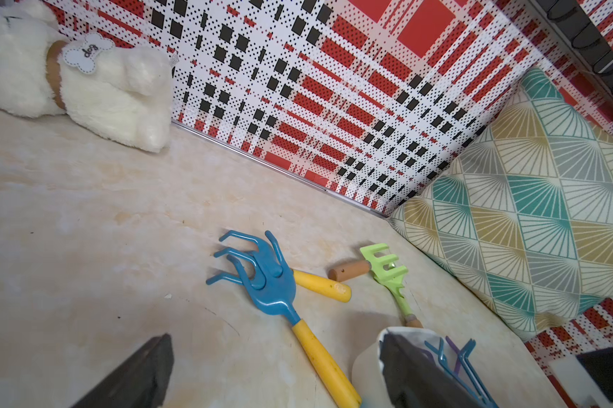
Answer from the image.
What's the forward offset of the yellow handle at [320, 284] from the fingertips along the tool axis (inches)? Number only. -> 8
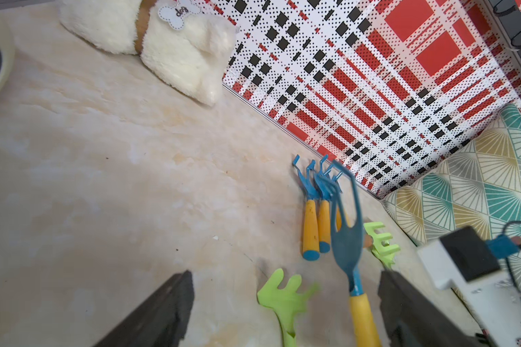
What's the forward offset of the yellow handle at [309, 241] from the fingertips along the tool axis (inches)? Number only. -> 8
